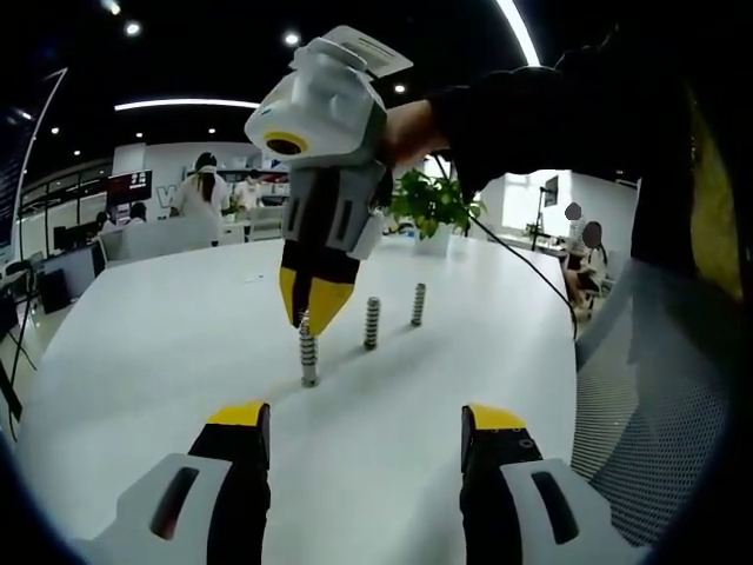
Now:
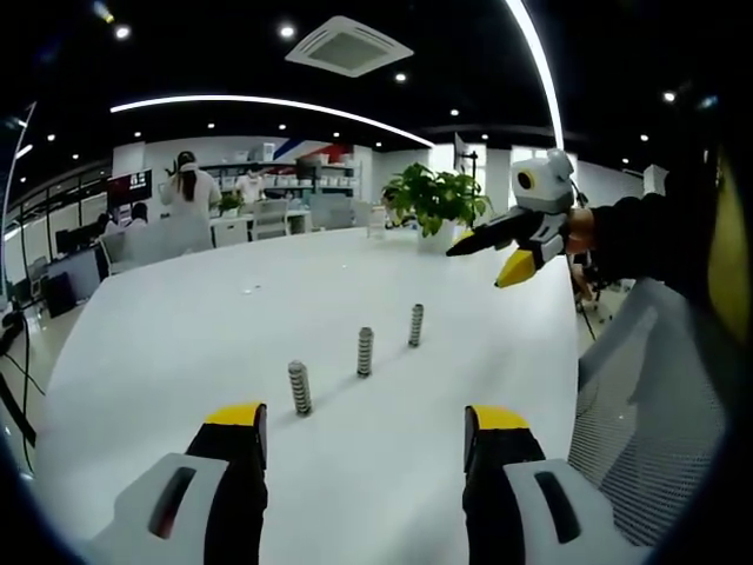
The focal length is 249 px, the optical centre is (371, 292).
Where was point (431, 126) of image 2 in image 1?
hidden
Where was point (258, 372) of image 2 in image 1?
[264, 344]
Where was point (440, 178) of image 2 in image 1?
[437, 183]
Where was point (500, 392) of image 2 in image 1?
[502, 364]
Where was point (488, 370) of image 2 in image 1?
[489, 346]
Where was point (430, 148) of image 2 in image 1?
[426, 160]
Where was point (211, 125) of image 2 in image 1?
[211, 130]
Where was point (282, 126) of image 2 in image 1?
hidden
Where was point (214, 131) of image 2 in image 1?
[214, 136]
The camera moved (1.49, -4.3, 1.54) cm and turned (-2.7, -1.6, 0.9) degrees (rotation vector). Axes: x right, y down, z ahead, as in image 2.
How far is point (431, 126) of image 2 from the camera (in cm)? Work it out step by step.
Same point in image 1: hidden, so can't triangulate
Depth by eye ≈ 459.8 cm
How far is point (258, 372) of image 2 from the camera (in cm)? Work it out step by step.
Same point in image 1: (264, 344)
Lens distortion: too large to triangulate
Depth by eye ≈ 25.4 cm
